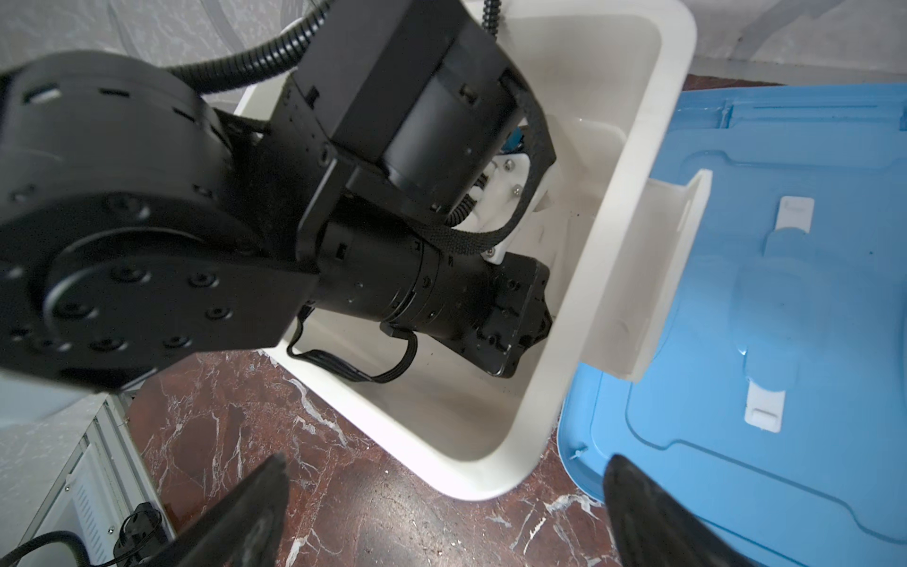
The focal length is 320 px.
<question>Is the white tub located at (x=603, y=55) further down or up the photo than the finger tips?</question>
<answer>up</answer>
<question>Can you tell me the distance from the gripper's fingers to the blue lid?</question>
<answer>28.5cm</answer>
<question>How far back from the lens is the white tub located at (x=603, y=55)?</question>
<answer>17.9cm</answer>
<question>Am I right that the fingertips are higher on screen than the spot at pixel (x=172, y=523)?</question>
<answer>yes</answer>
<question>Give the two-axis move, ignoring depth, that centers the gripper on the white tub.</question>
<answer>9.3cm right, 11.5cm up</answer>
